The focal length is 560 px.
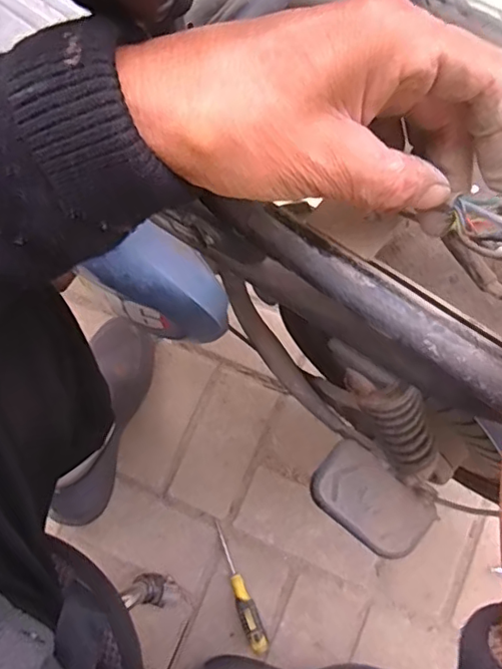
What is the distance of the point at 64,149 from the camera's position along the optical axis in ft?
0.580

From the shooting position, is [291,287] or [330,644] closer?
[291,287]

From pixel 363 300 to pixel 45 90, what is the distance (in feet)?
0.474

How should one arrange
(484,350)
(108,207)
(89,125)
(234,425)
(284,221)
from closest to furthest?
1. (89,125)
2. (108,207)
3. (484,350)
4. (284,221)
5. (234,425)

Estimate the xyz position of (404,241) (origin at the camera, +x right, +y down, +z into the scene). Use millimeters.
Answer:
(83, -50, 304)

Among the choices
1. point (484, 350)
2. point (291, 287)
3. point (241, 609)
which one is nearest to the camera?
point (484, 350)

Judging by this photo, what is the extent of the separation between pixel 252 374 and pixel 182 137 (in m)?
0.628

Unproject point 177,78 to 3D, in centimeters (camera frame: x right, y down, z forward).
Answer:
(-2.3, -7.9, 17.5)

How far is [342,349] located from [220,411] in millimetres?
479

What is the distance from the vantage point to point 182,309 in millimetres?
495

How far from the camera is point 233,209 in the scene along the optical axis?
25.8 cm

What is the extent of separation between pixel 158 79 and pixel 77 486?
586mm

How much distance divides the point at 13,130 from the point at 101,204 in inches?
1.37

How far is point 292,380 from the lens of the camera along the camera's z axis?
1.798ft

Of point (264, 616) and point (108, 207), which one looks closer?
point (108, 207)

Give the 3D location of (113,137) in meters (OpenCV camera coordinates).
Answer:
(-0.042, -0.060, 0.173)

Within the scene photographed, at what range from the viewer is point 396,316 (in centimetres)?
23.8

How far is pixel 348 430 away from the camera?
52.4 centimetres

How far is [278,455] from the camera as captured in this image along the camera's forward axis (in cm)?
76.5

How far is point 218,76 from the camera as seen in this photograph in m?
0.173

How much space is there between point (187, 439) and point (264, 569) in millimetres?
198

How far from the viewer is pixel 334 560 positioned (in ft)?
2.402

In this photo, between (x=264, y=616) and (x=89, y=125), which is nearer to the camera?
(x=89, y=125)
